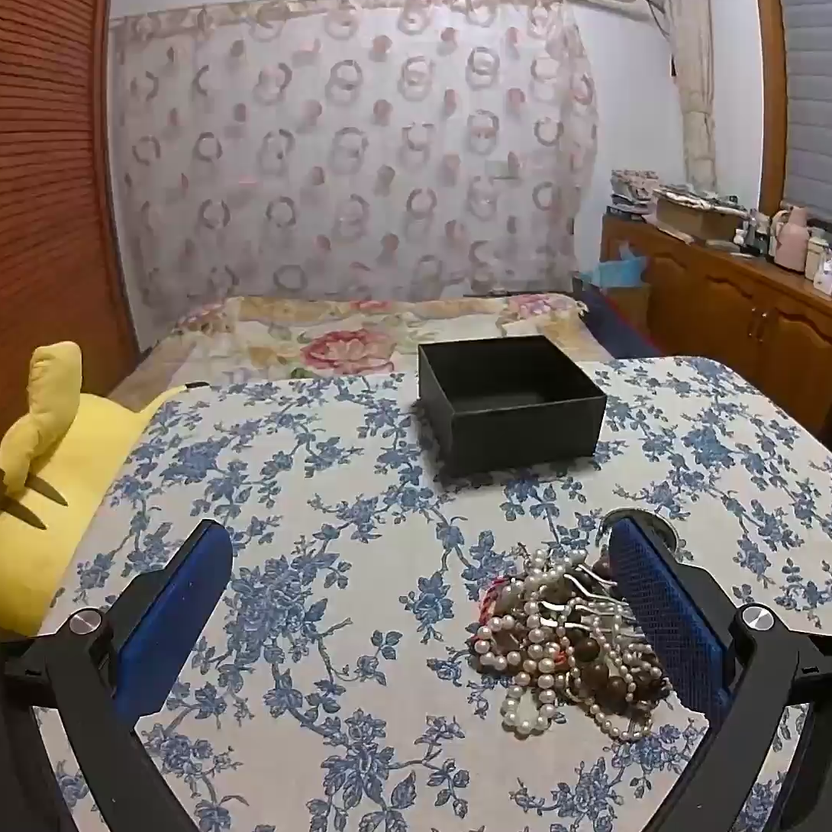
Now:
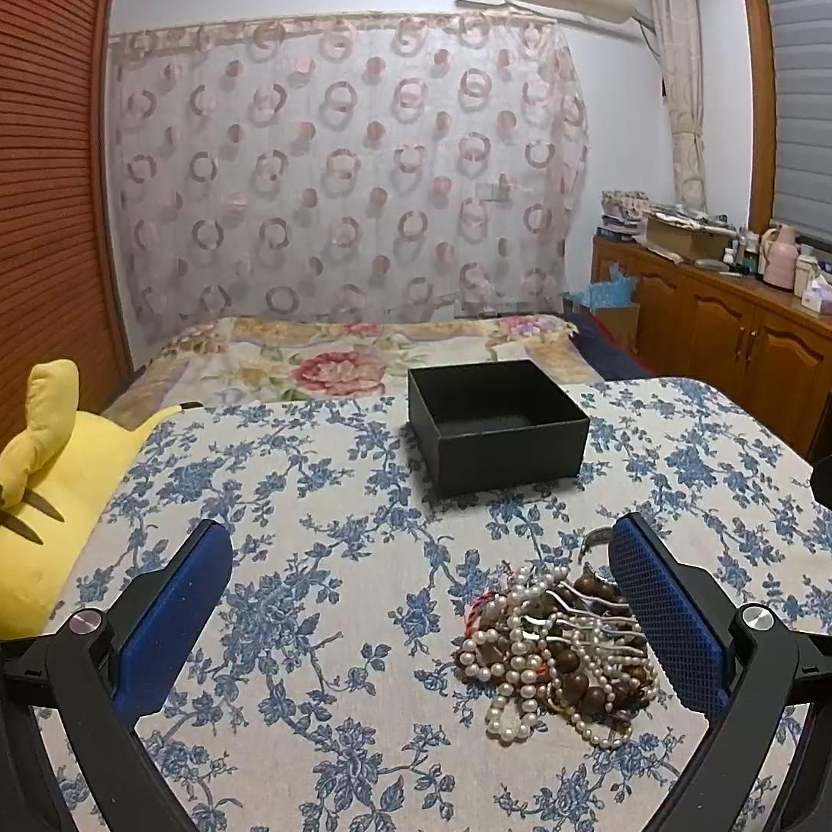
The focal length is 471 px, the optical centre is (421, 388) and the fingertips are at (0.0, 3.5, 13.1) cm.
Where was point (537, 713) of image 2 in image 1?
[555, 704]
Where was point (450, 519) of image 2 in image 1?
[464, 499]
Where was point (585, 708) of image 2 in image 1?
[604, 699]
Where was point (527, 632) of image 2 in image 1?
[545, 618]
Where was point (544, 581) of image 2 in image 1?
[562, 564]
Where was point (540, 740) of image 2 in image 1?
[558, 732]
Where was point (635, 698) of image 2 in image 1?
[656, 688]
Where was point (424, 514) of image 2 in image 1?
[436, 494]
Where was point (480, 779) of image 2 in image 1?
[496, 774]
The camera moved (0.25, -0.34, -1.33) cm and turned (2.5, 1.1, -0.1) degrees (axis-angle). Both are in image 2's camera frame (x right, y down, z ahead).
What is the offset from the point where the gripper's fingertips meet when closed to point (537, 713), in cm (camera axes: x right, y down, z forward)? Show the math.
Match in image 1: (555, 704)
Lens distortion: too large to triangulate
Estimated depth ≈ 19.7 cm
Right of the camera ≈ 6.0 cm
Down from the camera ≈ 16.9 cm
From the fingertips = (right, down, depth) − fingertips = (6.0, 16.9, 19.7) − (0.0, 3.5, 13.1) = (6.0, 13.4, 6.6) cm
If I closed now, would that point be between the fingertips? no
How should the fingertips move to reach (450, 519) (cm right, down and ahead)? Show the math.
Match in image 1: (464, 499)
Lens distortion: small
Without the rotation = (464, 499) rotated by (-2.5, -1.1, 0.1) degrees = (455, 521)
Disparity in x = 455 − 450 = 5 px, too small to triangulate
Estimated depth ≈ 34.2 cm
Right of the camera ≈ 2.2 cm
Down from the camera ≈ 9.8 cm
From the fingertips = (right, down, depth) − fingertips = (2.2, 9.8, 34.2) − (0.0, 3.5, 13.1) = (2.2, 6.3, 21.1) cm
If I closed now, would that point be between the fingertips? no
